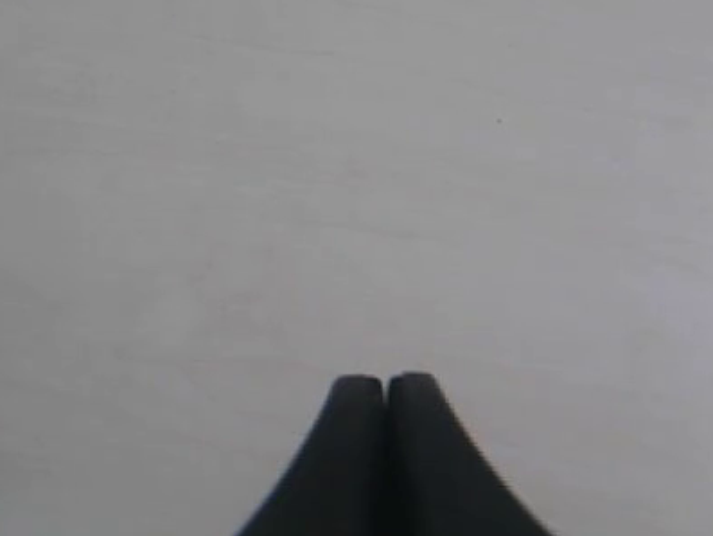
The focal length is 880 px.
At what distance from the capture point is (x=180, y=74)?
0.298m

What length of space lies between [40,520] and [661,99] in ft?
0.867

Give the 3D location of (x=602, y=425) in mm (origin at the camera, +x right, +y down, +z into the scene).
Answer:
(92, 58, 335)

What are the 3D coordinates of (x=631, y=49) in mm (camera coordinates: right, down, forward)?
(100, -80, 317)

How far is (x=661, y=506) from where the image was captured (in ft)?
1.124

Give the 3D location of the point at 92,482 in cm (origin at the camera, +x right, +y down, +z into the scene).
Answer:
(-9.0, 7.3, 31.4)

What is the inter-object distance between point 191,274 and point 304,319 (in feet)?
0.139

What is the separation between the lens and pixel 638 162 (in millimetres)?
323

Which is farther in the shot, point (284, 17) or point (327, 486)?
point (284, 17)

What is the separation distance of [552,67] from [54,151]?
17.6 cm

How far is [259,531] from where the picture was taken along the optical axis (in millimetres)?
83

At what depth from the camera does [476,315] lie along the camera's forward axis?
32.3 centimetres

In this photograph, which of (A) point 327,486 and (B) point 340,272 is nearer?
(A) point 327,486

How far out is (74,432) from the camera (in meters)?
0.311

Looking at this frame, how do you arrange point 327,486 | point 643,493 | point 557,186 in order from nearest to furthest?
1. point 327,486
2. point 557,186
3. point 643,493

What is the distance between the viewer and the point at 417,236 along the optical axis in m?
0.316

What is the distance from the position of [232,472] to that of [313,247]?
8.4cm

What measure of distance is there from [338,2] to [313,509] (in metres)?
0.244

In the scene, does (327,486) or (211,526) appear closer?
(327,486)

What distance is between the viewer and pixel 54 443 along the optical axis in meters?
0.311

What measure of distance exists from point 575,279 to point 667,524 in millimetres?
101

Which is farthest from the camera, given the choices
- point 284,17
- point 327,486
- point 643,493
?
point 643,493

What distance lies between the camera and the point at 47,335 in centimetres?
30.5
